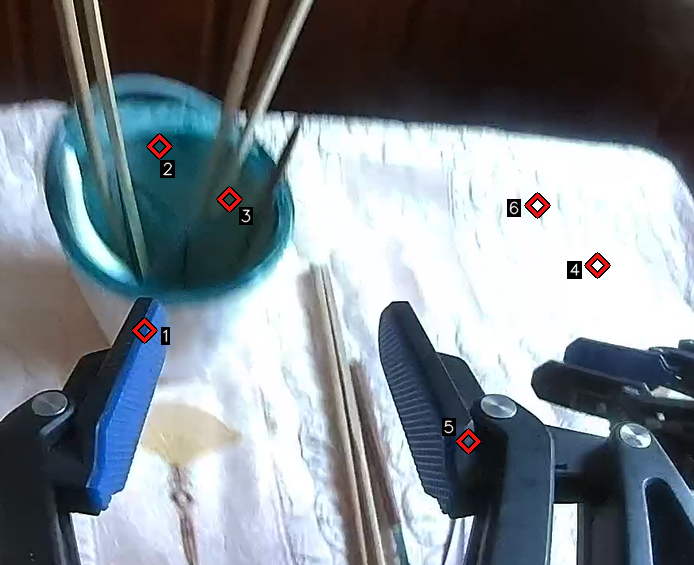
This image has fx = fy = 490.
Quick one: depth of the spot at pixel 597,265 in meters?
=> 0.451 m, roughly.
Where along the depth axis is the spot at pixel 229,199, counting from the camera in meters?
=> That's 0.254 m.
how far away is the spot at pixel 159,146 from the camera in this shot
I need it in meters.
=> Depth: 0.247 m.
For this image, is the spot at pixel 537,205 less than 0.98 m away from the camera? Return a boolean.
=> true
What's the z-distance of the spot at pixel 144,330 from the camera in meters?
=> That's 0.104 m.
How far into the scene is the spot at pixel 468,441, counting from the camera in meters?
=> Estimated at 0.083 m.
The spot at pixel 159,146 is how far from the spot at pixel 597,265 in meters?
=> 0.417 m or so.
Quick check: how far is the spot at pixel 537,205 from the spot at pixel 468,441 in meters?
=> Around 0.411 m, point to point.
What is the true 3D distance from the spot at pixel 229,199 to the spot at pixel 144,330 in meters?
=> roughly 0.161 m
